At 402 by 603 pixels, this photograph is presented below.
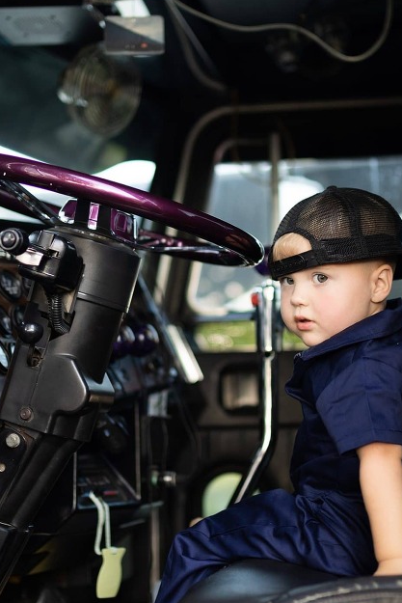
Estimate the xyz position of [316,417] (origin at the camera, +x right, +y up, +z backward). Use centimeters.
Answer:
(19, -19, -148)

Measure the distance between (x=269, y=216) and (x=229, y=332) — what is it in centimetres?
45

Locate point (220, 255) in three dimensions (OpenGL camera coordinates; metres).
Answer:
(0.04, 0.09, -1.77)

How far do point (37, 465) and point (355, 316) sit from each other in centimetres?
57

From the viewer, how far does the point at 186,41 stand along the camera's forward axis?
306 cm

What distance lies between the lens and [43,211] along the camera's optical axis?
152 centimetres

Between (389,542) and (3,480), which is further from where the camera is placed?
(3,480)

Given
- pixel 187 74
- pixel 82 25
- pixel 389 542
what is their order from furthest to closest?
pixel 187 74 > pixel 82 25 > pixel 389 542

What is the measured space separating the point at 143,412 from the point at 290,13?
1.55 meters

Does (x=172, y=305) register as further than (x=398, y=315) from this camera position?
Yes

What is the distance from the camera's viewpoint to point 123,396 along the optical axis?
2140 mm

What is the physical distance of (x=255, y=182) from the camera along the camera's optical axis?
3.44m

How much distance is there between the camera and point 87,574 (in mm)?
2096

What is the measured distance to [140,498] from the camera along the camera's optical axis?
7.10ft

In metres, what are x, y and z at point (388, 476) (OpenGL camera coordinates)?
(0.25, -0.23, -1.21)

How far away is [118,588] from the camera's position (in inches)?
82.6

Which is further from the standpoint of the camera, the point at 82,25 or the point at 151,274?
the point at 151,274

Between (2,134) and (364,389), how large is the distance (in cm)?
171

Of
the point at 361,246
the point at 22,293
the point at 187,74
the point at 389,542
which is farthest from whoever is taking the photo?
the point at 187,74

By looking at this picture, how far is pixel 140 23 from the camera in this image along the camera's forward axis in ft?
8.57

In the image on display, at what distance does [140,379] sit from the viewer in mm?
2346

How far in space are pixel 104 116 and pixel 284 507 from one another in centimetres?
196

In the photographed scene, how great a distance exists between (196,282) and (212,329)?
20cm
